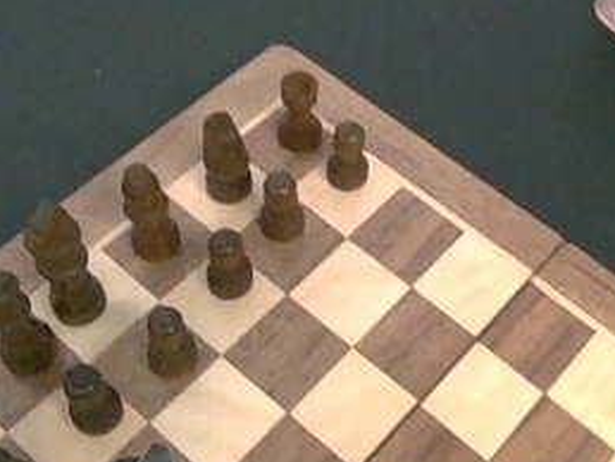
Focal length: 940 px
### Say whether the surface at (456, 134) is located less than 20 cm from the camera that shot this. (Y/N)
N

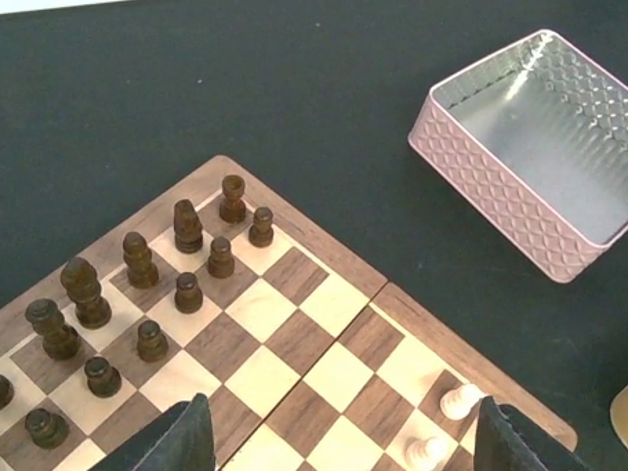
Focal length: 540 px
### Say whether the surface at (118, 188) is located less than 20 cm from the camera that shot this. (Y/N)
N

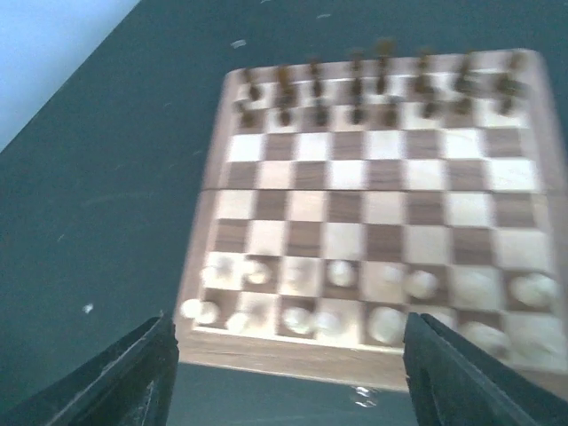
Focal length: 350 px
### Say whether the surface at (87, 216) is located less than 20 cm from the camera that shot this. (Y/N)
N

